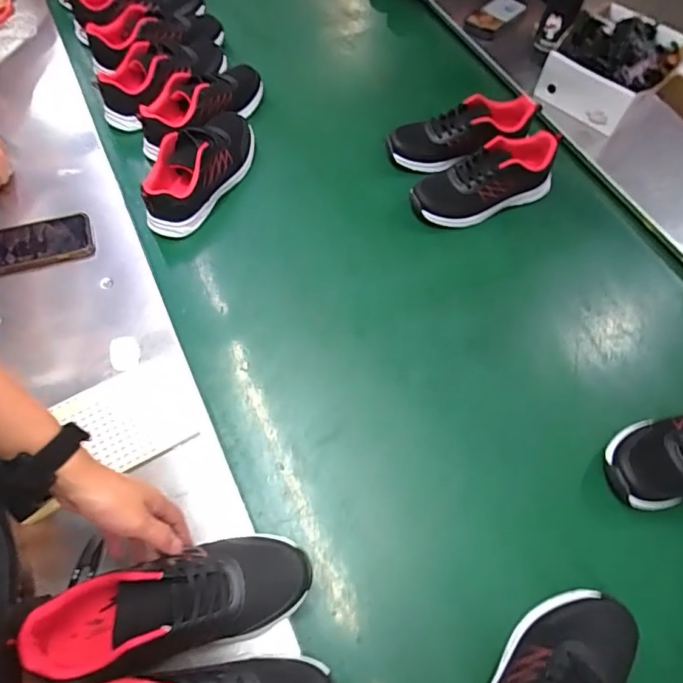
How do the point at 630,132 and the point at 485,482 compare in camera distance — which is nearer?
the point at 485,482

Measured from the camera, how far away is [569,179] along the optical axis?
2.728 feet

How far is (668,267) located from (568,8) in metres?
0.547

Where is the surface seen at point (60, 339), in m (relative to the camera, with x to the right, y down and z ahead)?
(-0.632, -0.005, 1.068)

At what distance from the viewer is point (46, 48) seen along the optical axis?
102.9cm

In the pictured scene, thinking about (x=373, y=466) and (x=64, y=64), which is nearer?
(x=373, y=466)

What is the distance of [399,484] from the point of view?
0.616 m

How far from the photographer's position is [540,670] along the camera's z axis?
46.8 cm

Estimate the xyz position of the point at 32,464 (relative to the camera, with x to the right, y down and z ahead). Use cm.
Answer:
(-24.5, 9.8, 37.6)

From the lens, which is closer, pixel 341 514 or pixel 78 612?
pixel 78 612

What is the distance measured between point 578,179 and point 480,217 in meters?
0.194

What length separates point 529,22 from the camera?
108.8 centimetres

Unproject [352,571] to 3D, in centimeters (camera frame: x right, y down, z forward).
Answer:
(1.3, 27.7, 57.2)

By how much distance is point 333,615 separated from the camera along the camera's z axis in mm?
535

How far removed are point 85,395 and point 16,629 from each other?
271 millimetres

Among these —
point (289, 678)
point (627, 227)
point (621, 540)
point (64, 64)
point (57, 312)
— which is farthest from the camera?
point (64, 64)

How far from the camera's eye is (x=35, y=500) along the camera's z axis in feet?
1.338

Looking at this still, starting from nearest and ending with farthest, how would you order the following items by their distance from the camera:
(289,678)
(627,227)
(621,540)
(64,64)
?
1. (289,678)
2. (621,540)
3. (627,227)
4. (64,64)

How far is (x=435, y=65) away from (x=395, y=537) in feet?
3.379

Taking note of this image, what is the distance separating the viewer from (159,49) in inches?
35.06

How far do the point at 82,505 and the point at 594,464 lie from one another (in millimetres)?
585

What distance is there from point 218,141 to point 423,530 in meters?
0.673

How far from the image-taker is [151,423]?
595 mm
